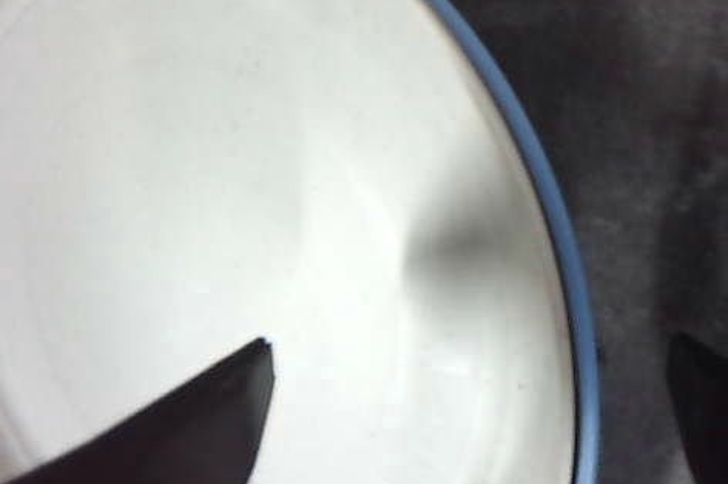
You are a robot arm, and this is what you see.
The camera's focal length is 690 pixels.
> sideways offset the white plate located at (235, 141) vs gripper
No need to be exact. Say it as you would aloud.
Fifty-six millimetres to the left
> Quick one: depth of the white plate? No need to be exact. Say it as you would aloud.
One hundred sixty-six millimetres
> What is the vertical displacement of the white plate from the gripper axis in the gripper's own frame? No need to be exact. Say it as you would aloud.
Twenty-four millimetres up
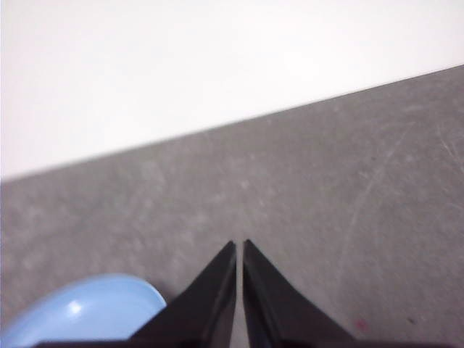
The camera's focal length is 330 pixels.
> sideways offset the blue plate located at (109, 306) vs gripper
No need to be exact. Say it as you would aloud.
One hundred thirty-three millimetres to the left
> Quick one: depth of the blue plate? No need to be exact. Say it as you would aloud.
Three hundred thirty-seven millimetres
> What is the vertical displacement of the blue plate from the gripper axis in the gripper's own frame? No need to be exact. Say it as you would aloud.
One hundred seventy-seven millimetres down
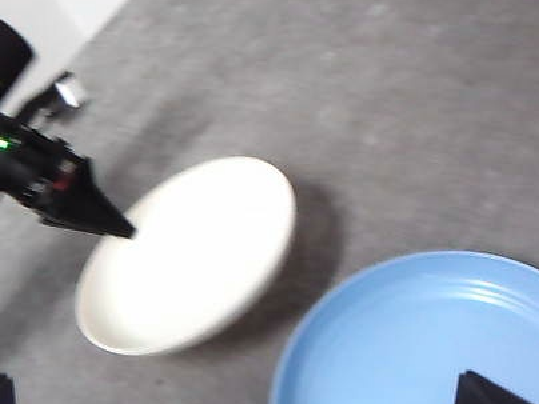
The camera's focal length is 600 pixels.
> sideways offset the white plate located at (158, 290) vs gripper
No need to be exact. Say it as you would aloud.
Sixty-five millimetres to the left
> Quick one: depth of the white plate? No need to be exact. Say it as you would aloud.
Five hundred five millimetres
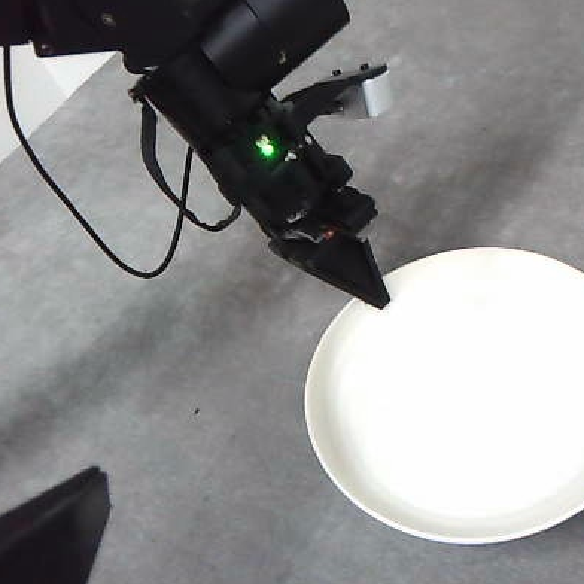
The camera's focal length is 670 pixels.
> sideways offset the white plate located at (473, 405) vs gripper
No need to be exact. Say it as you would aloud.
Seventy-seven millimetres to the right
> Quick one: depth of the white plate? No need to be exact. Say it as you would aloud.
Four hundred thirty-nine millimetres
